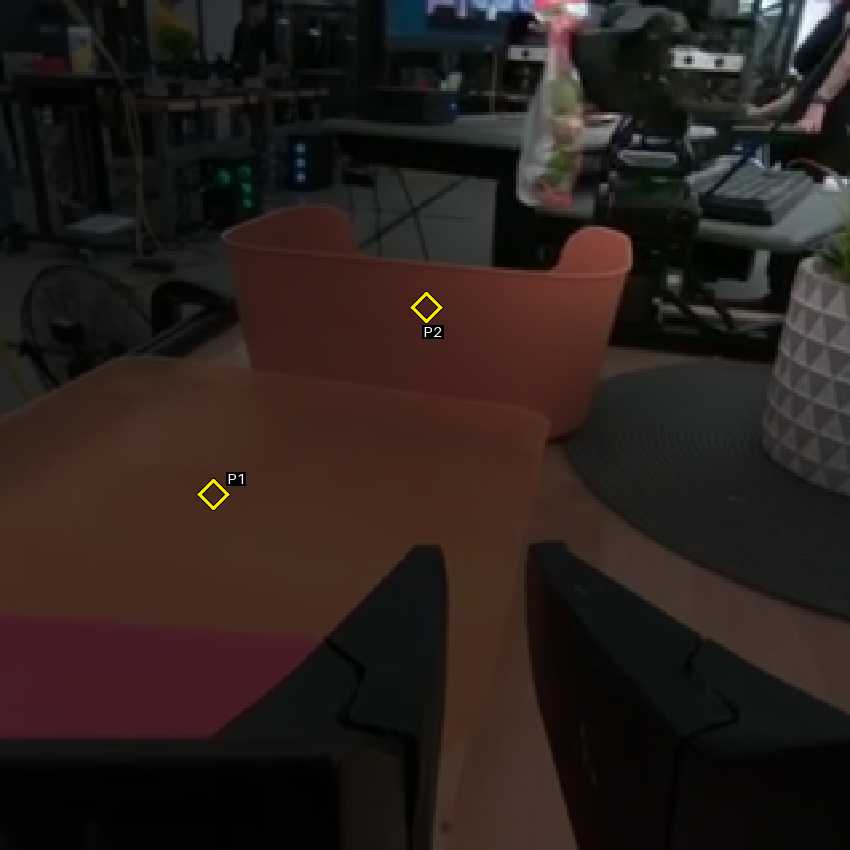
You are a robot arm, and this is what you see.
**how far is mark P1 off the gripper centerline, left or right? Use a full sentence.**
Taken left-right from the claw, mark P1 is located 12 cm to the left.

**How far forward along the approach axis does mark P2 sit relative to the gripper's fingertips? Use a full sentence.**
Looking down the gripper's axis, the fingertips are behind mark P2 by 38 cm.

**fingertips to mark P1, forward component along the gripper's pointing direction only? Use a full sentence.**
The gripper's remaining advance to be level with mark P1 is 30 cm.

